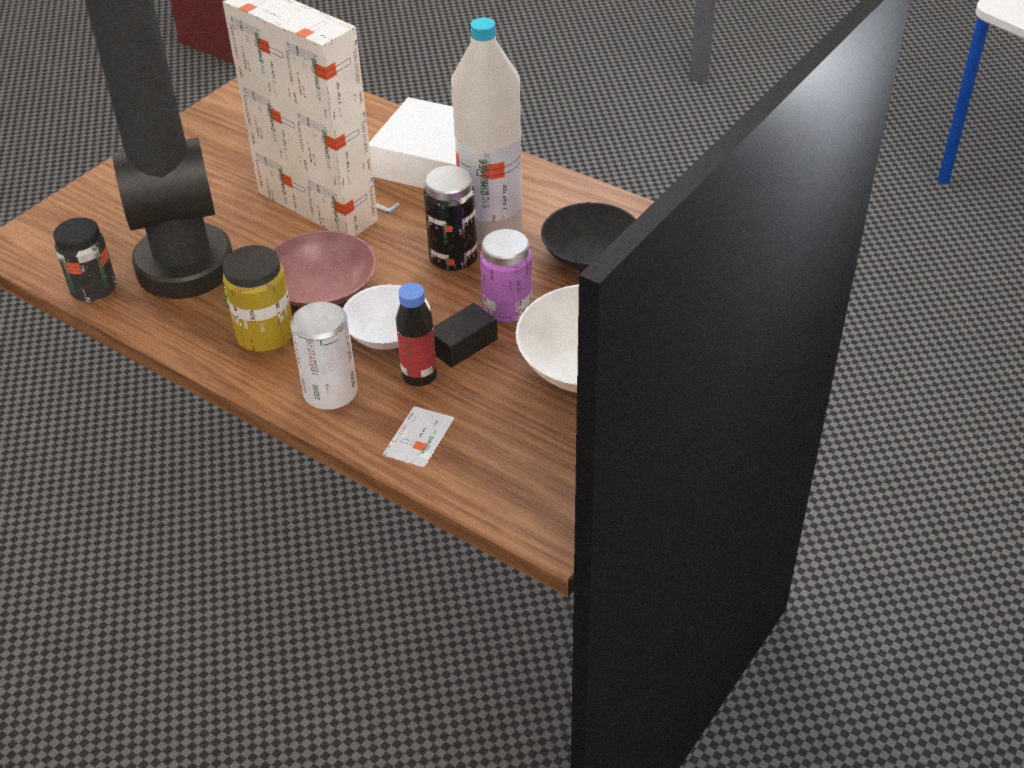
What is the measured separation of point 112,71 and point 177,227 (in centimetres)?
22.2

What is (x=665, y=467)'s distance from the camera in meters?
1.41

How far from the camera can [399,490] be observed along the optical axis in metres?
1.50

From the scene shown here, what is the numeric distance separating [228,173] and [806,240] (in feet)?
2.91

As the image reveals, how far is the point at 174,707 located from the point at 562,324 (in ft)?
3.28

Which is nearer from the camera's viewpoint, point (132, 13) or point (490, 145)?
point (132, 13)

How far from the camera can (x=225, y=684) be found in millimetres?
2195

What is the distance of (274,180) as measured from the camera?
1.86 m

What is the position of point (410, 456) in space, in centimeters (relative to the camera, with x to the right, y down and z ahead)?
(-11.8, 8.4, 153.1)

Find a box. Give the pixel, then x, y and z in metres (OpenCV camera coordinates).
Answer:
(304, 110), at (-0.271, -0.357, 1.719)

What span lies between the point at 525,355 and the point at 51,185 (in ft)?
6.79

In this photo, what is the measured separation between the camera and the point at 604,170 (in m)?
3.23

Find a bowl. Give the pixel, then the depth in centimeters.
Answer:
[583,231], 181.8 centimeters

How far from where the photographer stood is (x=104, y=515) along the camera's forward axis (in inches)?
97.09

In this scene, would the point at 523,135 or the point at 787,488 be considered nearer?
the point at 787,488

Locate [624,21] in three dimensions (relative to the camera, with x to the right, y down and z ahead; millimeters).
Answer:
(320, -1030, 3748)

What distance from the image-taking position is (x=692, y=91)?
11.401 feet

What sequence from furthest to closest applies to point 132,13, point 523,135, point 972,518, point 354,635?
point 523,135, point 972,518, point 354,635, point 132,13

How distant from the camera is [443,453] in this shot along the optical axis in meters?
1.53
